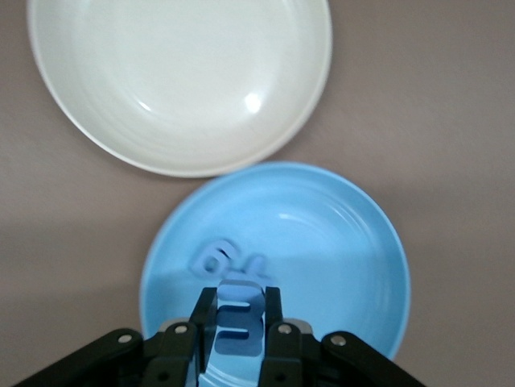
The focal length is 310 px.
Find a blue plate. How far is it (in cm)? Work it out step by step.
Location: (294, 223)
Opposite edges: (152, 243), (407, 266)
Size in the image = sqrt((407 - 152)^2 + (266 - 243)^2) = 256 px
Actual size: about 18.6 cm
Distance = focal length * actual size / size in the image = 310 * 18.6 / 256 = 22.5 cm
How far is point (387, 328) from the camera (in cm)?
24.3
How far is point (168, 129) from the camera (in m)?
0.230
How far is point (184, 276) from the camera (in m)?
0.230
